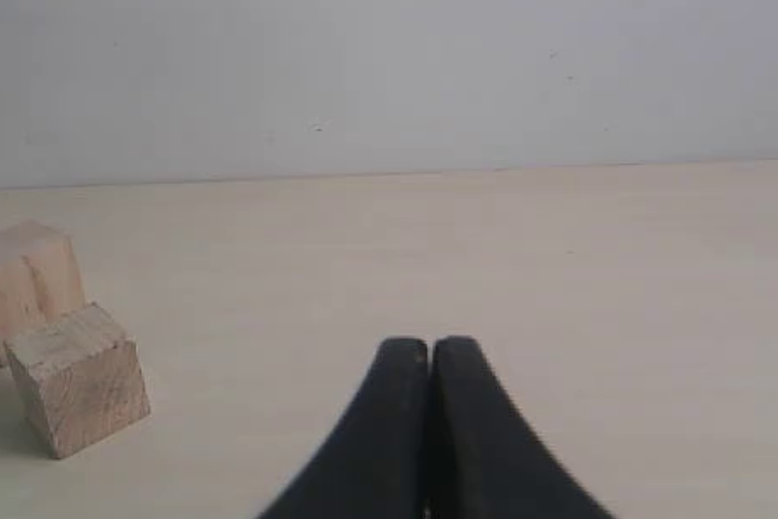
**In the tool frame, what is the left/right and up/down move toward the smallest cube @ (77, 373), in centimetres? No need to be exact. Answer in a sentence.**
The gripper should go 17 cm left and 17 cm down.

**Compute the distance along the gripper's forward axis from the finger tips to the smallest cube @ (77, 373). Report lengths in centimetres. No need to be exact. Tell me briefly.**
Roughly 25 cm.

